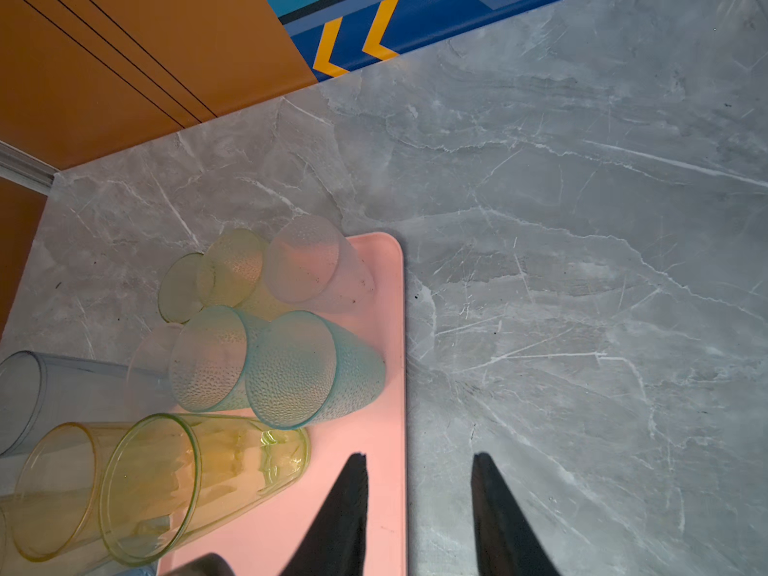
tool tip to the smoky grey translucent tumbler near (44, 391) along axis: 14.4 centimeters
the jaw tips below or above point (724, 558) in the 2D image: above
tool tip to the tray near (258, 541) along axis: 12.3 centimeters
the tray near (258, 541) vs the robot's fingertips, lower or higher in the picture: lower
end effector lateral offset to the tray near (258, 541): 16.8 centimeters to the left
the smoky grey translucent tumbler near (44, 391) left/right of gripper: left
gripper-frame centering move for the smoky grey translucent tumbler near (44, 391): 32.3 centimeters to the left and 11.0 centimeters down
